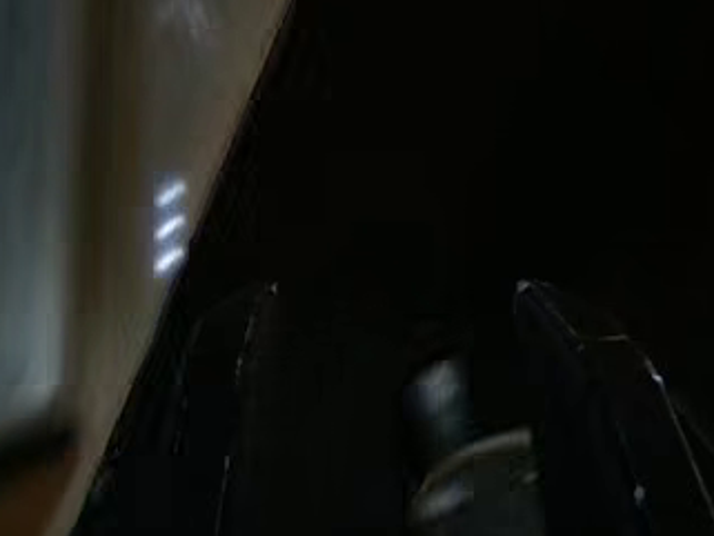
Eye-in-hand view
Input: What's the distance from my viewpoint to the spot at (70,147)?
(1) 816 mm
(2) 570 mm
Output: (2) 570 mm
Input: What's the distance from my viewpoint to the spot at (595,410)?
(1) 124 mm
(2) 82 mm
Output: (2) 82 mm
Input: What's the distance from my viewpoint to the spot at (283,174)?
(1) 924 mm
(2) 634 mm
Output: (2) 634 mm
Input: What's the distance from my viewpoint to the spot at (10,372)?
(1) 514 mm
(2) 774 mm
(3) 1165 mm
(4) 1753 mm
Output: (1) 514 mm
